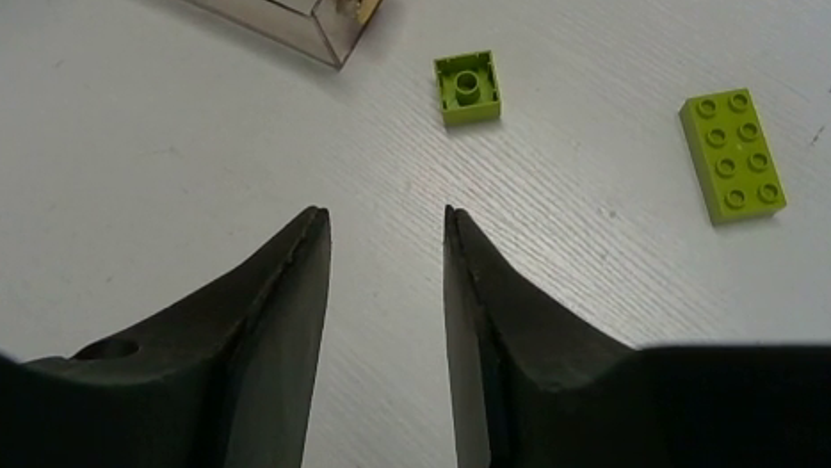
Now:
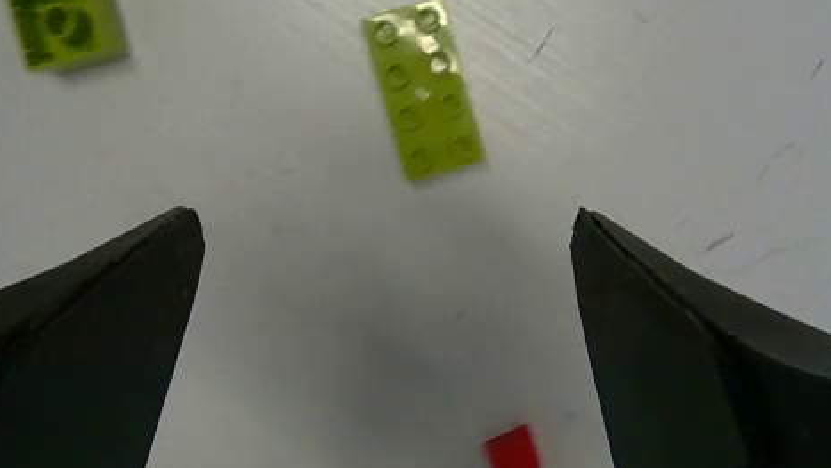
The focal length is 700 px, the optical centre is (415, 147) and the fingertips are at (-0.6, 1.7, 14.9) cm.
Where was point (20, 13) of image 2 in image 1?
[440, 75]
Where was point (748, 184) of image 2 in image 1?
out of view
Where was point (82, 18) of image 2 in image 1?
[483, 83]
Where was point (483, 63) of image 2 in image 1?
[775, 140]
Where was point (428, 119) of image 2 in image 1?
[742, 169]
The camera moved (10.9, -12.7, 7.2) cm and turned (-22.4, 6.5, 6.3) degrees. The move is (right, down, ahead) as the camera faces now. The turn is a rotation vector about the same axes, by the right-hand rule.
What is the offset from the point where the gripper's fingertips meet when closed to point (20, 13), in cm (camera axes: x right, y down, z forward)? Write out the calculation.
In image 1: (440, 75)
Lens distortion: small
With the camera's turn undone = (440, 75) rotated by (22.4, -6.5, -6.3) degrees = (332, -228)
Parallax in x = 332 - 20 = 312 px
Pixels from centre = 332 - 415 = -83 px
Depth = (focal length × move right - pixels from centre × move ahead) / parallax = (700 × 10.9 - (-83) × 7.2) / 312 = (7630 - (-597.6)) / 312 = 8227.6 / 312 = 26.4 cm
Right of the camera ≈ -15.1 cm
Down from the camera ≈ -5.1 cm
From the fingertips = (right, down, depth) - fingertips = (-15.1, -5.1, 26.4) - (-0.6, 1.7, 14.9) = (-14.5, -6.8, 11.5) cm
If I closed now, would that point be between the fingertips? no
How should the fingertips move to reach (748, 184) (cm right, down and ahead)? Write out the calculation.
In image 1: out of view, so can't triangulate
Estimated depth ≈ 27.9 cm
Right of the camera = (x - centre x) × depth / focal length = (748 - 415) × 27.9 / 700 = 13.3 cm
Down from the camera = (y - centre y) × depth / focal length = (184 - 147) × 27.9 / 700 = 1.5 cm
From the fingertips = (right, down, depth) - fingertips = (13.3, 1.5, 27.9) - (-0.6, 1.7, 14.9) = (13.9, -0.2, 13.0) cm
If I closed now, would that point be between the fingertips? no
